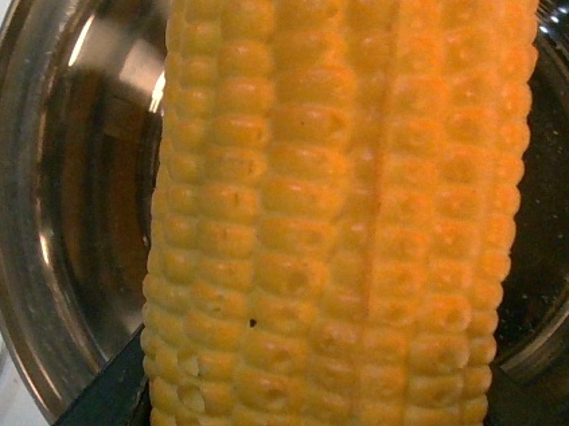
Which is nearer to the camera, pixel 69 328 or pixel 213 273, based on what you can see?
pixel 213 273

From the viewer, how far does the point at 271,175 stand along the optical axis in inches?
2.42

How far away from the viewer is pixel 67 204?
201 millimetres

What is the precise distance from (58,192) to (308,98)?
6.41 inches

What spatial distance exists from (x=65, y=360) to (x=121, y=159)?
0.279 feet

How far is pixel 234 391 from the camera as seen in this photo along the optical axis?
0.207ft

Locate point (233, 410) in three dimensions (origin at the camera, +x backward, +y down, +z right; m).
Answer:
(-0.063, 0.023, -0.006)

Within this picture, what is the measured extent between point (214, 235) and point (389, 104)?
0.025m

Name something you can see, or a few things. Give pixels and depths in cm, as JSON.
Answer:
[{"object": "corn", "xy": [335, 204], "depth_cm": 6.0}]

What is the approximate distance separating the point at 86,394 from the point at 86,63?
0.516 ft

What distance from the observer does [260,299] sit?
0.062m

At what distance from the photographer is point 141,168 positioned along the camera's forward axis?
0.759 ft

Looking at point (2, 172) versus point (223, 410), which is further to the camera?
point (2, 172)

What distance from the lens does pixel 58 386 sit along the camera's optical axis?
0.176 m

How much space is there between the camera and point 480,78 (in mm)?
62

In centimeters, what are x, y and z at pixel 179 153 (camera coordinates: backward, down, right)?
(-6.7, -0.7, -1.3)

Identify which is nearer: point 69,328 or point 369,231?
point 369,231

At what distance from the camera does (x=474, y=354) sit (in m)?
0.067
